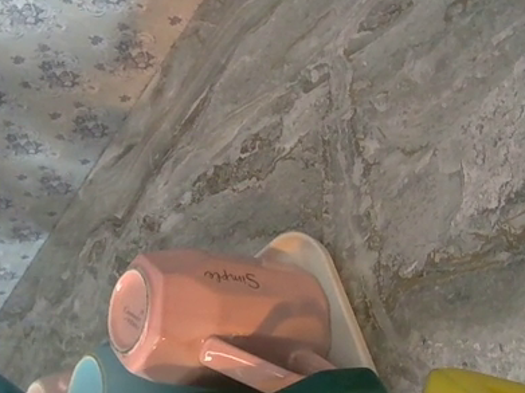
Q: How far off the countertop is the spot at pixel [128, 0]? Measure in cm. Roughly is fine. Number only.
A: 7
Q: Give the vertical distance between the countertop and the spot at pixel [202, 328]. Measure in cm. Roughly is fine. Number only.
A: 9
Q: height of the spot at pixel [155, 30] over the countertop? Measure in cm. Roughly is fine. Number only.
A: 3
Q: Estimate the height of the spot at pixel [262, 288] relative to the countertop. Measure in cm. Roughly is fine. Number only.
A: 5
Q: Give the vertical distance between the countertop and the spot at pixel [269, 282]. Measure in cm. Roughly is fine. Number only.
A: 5
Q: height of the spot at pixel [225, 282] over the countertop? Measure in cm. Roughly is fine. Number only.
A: 8
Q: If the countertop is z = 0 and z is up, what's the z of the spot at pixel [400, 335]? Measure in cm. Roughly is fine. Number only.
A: 0
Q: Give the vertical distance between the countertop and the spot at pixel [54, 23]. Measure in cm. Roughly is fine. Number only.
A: 13
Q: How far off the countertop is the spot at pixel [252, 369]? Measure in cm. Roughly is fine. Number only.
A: 7
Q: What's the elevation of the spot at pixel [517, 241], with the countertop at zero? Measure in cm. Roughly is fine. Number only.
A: 0
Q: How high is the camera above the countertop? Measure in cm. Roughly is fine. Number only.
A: 25
